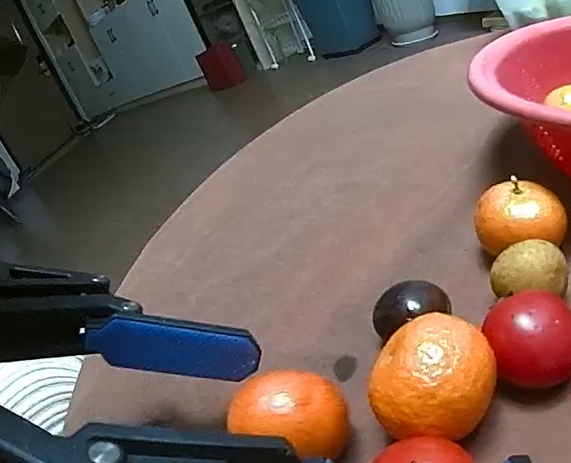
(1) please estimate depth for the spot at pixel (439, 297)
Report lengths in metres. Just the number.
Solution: 0.16
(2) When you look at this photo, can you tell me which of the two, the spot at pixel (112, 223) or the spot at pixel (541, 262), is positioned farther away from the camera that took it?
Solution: spot at pixel (112, 223)
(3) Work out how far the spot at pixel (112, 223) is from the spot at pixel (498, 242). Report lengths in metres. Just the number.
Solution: 2.15
